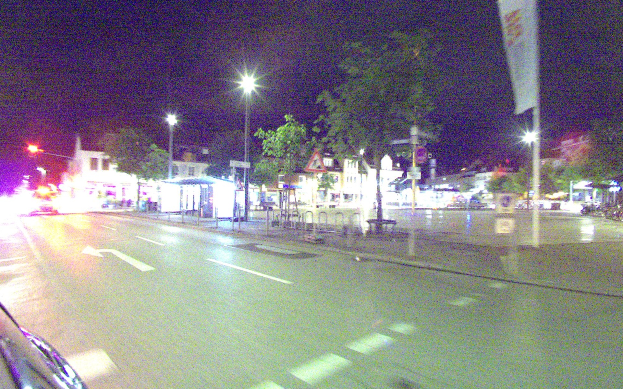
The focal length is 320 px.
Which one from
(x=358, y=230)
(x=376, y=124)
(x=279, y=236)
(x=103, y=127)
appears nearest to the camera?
(x=376, y=124)

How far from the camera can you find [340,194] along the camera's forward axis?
230 ft

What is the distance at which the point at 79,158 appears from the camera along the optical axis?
141 feet

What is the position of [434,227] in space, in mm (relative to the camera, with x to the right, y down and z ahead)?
(6049, 1558, 15302)

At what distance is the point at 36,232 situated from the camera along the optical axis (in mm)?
13226

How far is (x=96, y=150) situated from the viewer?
3964cm

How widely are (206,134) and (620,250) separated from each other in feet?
164

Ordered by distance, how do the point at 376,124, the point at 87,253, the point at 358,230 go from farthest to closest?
1. the point at 358,230
2. the point at 376,124
3. the point at 87,253

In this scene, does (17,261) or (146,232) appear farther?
(146,232)

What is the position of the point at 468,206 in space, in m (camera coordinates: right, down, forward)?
(20.73, 1.69, 41.56)

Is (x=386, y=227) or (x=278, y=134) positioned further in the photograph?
(x=278, y=134)

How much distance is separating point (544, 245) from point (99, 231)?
16449 millimetres

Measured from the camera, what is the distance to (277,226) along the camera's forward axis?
15727mm

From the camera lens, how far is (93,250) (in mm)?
8823

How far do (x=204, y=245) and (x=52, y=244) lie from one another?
4632 mm

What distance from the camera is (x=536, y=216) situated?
29.6ft

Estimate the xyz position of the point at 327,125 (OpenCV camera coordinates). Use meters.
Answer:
(0.83, -2.57, 12.62)

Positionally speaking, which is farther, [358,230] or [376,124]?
[358,230]

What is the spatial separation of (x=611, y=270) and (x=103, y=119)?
169 ft

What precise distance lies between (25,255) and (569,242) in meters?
15.5

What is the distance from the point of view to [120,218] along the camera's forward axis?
22.2 m

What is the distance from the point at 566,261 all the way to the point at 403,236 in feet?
15.9

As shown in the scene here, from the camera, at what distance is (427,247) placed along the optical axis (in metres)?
9.24
